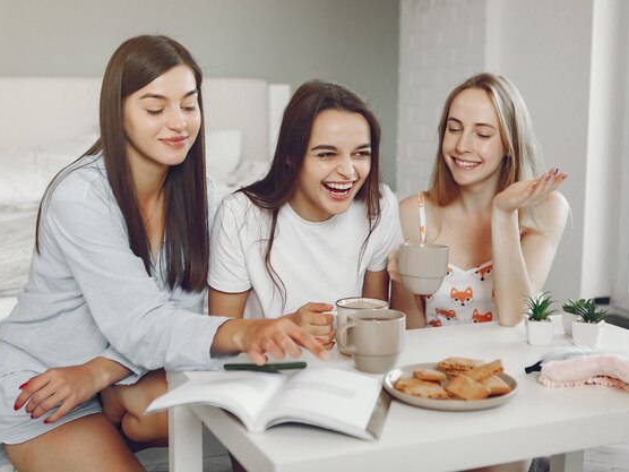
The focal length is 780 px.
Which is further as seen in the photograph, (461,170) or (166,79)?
(461,170)

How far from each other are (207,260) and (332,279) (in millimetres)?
278

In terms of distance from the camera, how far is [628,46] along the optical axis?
10.3ft

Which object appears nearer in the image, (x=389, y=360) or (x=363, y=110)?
(x=389, y=360)

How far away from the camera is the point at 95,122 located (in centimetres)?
392

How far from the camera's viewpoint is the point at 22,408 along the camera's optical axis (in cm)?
147

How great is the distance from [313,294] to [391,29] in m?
3.13

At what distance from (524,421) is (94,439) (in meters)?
0.83

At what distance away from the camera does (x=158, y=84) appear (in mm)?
1508

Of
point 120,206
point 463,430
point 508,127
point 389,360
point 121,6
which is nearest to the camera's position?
point 463,430

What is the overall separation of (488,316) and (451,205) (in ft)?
0.99

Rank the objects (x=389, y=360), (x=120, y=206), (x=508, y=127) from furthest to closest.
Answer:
(x=508, y=127), (x=120, y=206), (x=389, y=360)

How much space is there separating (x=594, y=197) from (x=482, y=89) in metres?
1.54

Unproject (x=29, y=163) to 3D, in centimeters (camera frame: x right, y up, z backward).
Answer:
(-124, 31, -340)

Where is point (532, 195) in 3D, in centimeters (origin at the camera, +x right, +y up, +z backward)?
(45, 8, -162)

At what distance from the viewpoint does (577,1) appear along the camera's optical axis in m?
3.19

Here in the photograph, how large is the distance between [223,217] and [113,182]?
0.27 metres

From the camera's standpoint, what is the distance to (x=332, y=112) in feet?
5.33

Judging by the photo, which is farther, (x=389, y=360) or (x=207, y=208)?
(x=207, y=208)

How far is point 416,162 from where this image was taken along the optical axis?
435cm

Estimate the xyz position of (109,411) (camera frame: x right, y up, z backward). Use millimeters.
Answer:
(-421, -360, -1603)

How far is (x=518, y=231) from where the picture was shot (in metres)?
1.73

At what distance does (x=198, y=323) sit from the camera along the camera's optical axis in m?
1.30
